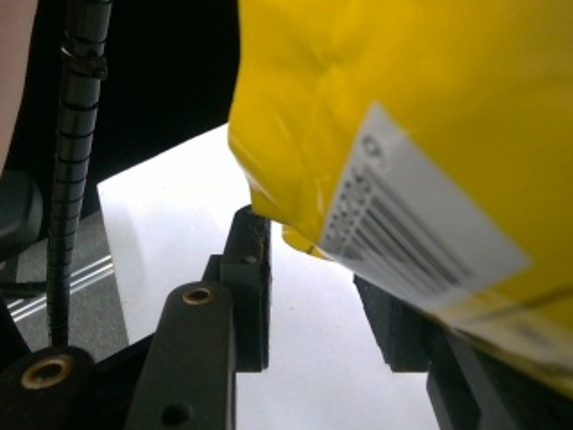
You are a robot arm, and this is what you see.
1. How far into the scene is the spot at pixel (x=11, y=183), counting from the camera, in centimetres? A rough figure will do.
27 centimetres
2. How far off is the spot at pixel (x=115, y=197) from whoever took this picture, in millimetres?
366 millimetres
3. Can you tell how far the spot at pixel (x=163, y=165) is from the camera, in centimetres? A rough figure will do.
38 centimetres
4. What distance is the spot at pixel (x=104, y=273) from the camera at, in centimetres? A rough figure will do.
118 centimetres
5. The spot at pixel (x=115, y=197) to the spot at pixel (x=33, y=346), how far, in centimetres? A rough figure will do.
94 centimetres
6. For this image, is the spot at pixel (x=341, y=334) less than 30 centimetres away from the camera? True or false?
true
